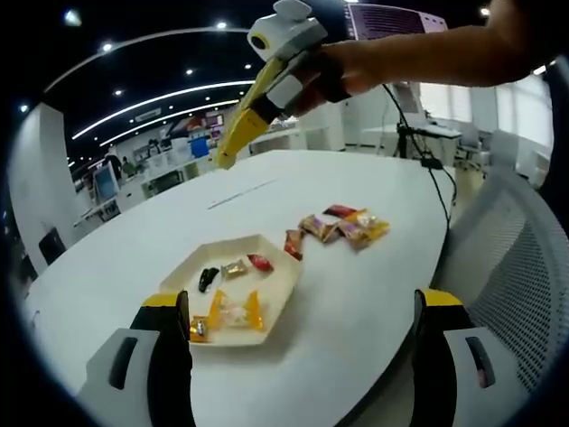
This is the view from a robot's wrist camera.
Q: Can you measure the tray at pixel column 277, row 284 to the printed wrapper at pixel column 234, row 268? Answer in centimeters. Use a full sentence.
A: The vector from the tray at pixel column 277, row 284 to the printed wrapper at pixel column 234, row 268 has a length of 7.7 centimeters.
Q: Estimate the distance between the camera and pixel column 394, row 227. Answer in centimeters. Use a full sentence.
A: Pixel column 394, row 227 has a depth from the camera of 32.0 centimeters.
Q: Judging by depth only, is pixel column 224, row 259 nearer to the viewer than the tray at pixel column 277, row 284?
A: no
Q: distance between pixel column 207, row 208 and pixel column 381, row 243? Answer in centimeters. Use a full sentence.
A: The segment joining pixel column 207, row 208 and pixel column 381, row 243 has a length of 50.4 centimeters.
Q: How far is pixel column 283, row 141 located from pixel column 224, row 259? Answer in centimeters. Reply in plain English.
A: Straight-line distance, pixel column 283, row 141 to pixel column 224, row 259: 316.1 centimeters.
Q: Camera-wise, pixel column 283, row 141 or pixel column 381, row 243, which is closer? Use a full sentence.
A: In this photo, of pixel column 283, row 141 and pixel column 381, row 243, the one closer to the camera is pixel column 381, row 243.
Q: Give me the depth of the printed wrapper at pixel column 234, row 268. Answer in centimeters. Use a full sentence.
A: The z-distance from the camera to the printed wrapper at pixel column 234, row 268 is 28.3 centimeters.
